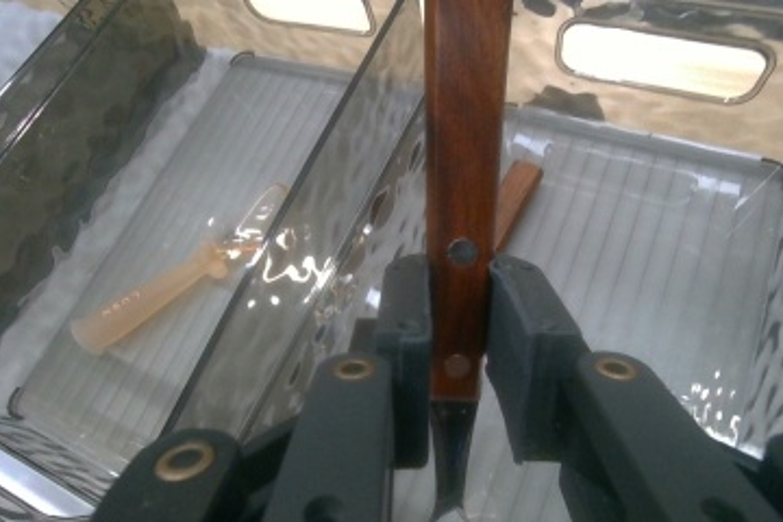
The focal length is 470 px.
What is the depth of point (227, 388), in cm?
16.8
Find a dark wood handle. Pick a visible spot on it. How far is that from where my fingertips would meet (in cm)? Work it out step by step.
Where the fingertips would meet: pixel (454, 288), depth ≈ 11.2 cm
Dark wood handle: pixel (466, 25), depth ≈ 7.4 cm
Forward = object depth - fingertip depth = 7.4 - 11.2 = -3.8 cm
Right of the fingertips ≈ -0.1 cm
Down from the fingertips ≈ -4.3 cm
Straight-line distance = sqrt(forward^2 + right^2 + down^2) = sqrt((-3.8)^2 + (-0.1)^2 + (-4.3)^2) = 5.7 cm
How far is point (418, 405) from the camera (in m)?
0.073
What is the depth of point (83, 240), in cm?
26.2
